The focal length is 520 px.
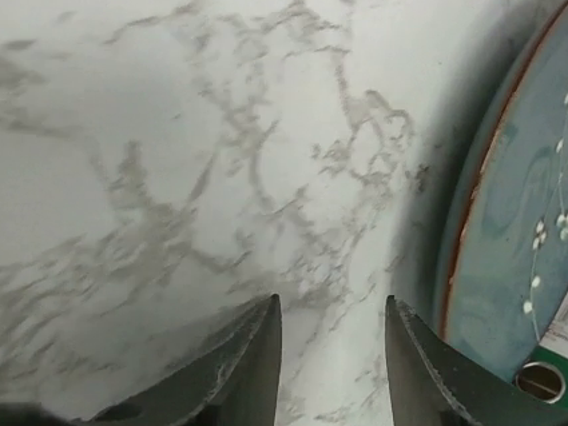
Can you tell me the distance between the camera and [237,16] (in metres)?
0.116

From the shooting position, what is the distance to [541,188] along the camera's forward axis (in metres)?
0.279

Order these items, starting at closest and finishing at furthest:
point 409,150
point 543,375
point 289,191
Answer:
point 289,191, point 409,150, point 543,375

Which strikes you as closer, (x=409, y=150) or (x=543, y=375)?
(x=409, y=150)

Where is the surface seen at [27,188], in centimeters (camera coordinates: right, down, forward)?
(-4.4, -0.4, 9.6)

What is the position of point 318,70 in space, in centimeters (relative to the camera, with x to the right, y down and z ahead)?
(0.9, -3.7, 13.8)

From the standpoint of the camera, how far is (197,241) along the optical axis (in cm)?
12.6

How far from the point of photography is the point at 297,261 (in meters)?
0.156

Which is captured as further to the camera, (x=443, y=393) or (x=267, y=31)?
(x=267, y=31)

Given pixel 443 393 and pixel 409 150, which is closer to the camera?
pixel 443 393

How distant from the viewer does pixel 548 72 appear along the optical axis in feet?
0.750

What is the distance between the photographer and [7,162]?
9.2cm

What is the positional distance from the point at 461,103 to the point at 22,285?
0.536 feet

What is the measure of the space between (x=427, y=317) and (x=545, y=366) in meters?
0.119

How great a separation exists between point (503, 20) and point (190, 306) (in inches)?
6.55

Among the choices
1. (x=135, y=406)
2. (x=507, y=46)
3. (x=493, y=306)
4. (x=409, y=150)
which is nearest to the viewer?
(x=135, y=406)

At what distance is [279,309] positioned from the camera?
14.7 cm

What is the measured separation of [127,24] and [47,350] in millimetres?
65

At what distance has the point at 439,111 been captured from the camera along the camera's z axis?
19.0cm

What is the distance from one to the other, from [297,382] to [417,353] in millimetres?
85

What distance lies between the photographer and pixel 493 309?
0.269 metres

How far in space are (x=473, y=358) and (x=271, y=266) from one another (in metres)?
0.146

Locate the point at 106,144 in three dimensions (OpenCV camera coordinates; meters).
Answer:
(-0.033, -0.013, 0.103)
